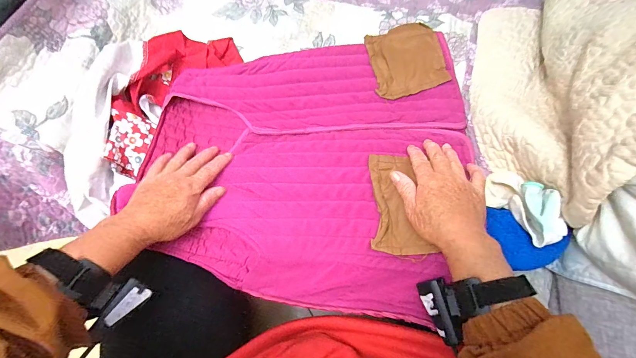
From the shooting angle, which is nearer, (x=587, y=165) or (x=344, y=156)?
(x=587, y=165)

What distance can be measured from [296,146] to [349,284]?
8.40 inches

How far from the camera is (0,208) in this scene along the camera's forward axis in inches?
17.83

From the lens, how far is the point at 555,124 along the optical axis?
1.346 feet

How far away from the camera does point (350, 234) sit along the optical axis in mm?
399

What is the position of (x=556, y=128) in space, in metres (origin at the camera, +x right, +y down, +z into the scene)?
(0.315, -0.066, 0.398)

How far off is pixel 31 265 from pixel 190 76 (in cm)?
35.1

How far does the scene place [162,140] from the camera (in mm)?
475

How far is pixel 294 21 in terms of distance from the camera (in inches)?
23.52

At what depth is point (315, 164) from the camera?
0.448 meters

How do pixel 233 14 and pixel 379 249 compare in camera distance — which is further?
pixel 233 14

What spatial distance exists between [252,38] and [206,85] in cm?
15.4

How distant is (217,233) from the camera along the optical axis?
0.436 meters

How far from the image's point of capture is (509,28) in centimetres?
53.6

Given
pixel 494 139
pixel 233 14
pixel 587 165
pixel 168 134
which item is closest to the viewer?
pixel 587 165

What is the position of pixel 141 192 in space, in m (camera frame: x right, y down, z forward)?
(-0.227, 0.018, 0.389)

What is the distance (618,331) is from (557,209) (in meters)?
0.129

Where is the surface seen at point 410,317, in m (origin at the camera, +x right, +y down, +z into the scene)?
(0.114, 0.171, 0.372)

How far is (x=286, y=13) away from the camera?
23.94 inches

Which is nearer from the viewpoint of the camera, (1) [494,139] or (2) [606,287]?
(2) [606,287]

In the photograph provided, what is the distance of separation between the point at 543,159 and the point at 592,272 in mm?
134

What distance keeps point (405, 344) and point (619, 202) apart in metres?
0.283

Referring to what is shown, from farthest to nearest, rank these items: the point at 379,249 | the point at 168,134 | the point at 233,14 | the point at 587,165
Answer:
the point at 233,14, the point at 168,134, the point at 379,249, the point at 587,165
